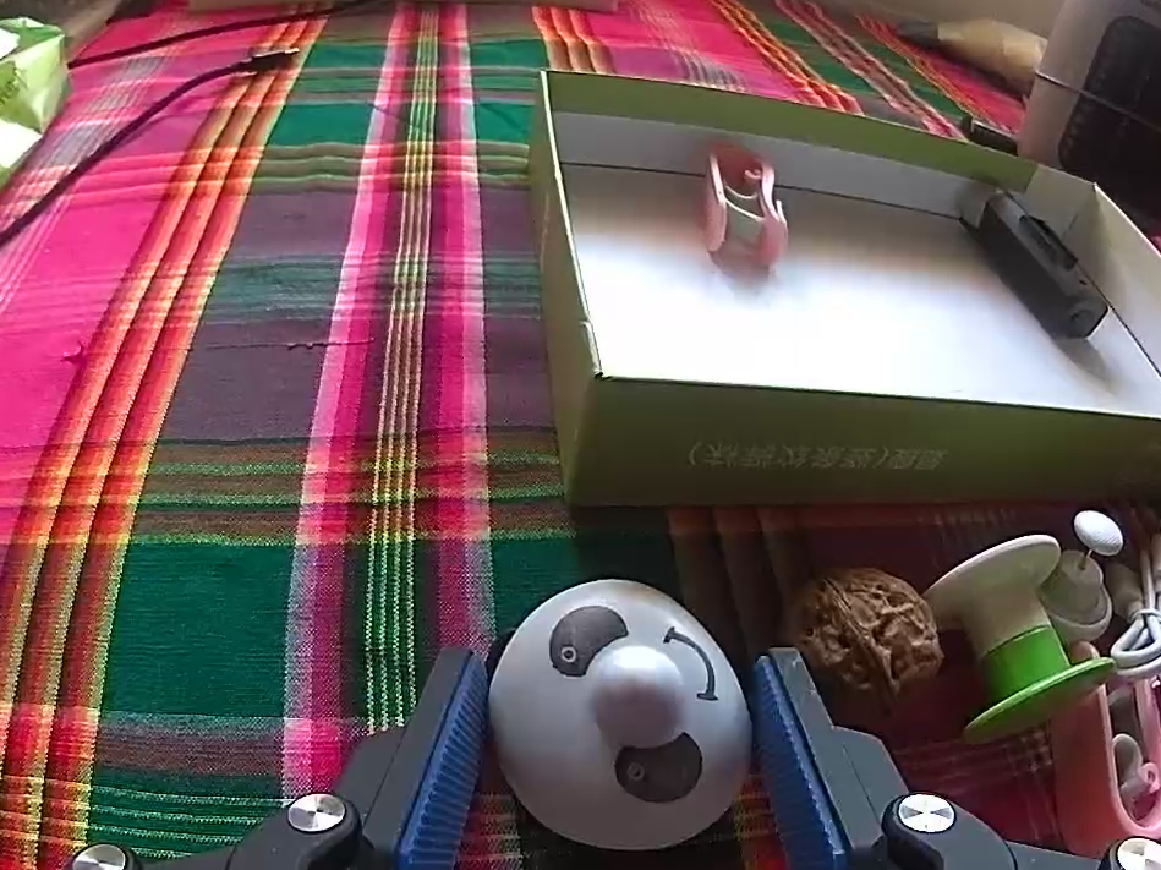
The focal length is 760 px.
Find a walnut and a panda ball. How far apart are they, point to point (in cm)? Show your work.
Walnut: at (864, 630), depth ≈ 12.0 cm
Panda ball: at (619, 729), depth ≈ 10.5 cm
Difference across the image ≈ 4.3 cm
Depth difference = 12.0 - 10.5 = 1.5 cm
Distance = √(difference across the image² + depth difference²) = √(4.3² + 1.5²) = 4.6 cm
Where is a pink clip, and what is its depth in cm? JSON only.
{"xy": [741, 211], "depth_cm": 21.6}
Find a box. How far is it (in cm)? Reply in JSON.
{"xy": [797, 415], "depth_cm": 13.6}
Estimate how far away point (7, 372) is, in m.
0.148
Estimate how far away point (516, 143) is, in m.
0.246
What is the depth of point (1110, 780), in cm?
11.4
